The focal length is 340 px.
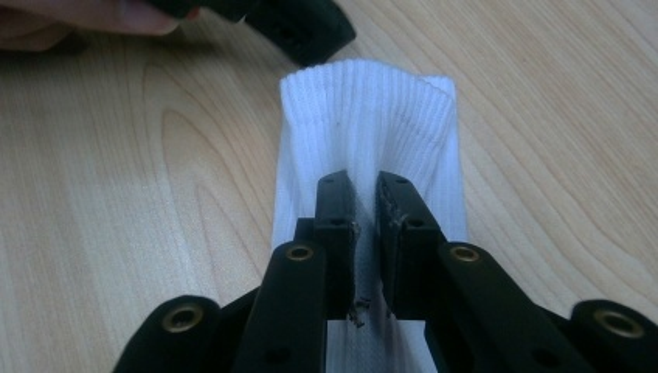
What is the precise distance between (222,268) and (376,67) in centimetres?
8.6

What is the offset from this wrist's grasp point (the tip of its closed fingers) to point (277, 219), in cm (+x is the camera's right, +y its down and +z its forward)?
(-2.7, 0.4, 1.0)

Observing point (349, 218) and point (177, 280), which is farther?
point (177, 280)

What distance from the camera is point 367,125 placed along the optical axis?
10.1cm

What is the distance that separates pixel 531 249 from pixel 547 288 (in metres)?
0.014

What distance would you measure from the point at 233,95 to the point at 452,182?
0.098 metres

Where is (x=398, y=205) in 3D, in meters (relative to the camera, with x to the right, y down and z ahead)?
(0.017, 0.004, 0.082)

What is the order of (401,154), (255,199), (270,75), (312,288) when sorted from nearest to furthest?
(312,288)
(401,154)
(255,199)
(270,75)

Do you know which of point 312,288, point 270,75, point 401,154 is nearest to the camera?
point 312,288

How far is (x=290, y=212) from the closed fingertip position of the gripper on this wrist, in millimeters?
21

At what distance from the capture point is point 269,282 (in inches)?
2.46

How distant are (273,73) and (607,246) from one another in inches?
5.94

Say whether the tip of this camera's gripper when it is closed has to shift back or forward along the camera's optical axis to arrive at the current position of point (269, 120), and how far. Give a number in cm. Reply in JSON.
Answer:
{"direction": "forward", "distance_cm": 3.1}

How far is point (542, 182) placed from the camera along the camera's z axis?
0.441 ft

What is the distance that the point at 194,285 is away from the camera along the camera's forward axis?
11.9 cm

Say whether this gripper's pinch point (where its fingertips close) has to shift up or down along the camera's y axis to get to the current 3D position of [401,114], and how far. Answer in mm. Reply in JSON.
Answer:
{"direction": "up", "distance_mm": 32}

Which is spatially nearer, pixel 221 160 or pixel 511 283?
pixel 511 283

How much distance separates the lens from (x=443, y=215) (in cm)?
11.0

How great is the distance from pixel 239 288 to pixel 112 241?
52 mm

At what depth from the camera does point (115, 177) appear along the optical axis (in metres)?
0.133

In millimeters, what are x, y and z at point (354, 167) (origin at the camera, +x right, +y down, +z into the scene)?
(8, -6, 99)

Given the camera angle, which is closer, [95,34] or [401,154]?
[401,154]

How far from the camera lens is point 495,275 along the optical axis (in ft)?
0.206

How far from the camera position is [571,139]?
0.465 feet

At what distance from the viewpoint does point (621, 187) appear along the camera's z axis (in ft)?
0.440

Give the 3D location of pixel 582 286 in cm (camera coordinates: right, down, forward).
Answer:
(9.2, 3.6, 12.0)

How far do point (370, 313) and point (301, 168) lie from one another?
0.155 feet
